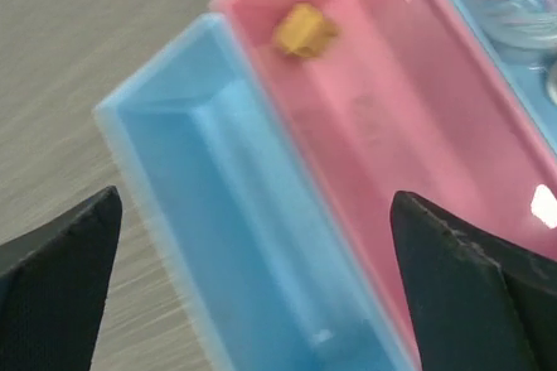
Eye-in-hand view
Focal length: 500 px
Cropping away the half of the image without the part of the pink bin seen at (405, 106), which half would be kept, right or left? right
Would turning the camera right swing it away from or toward the pink bin seen at (405, 106)? toward
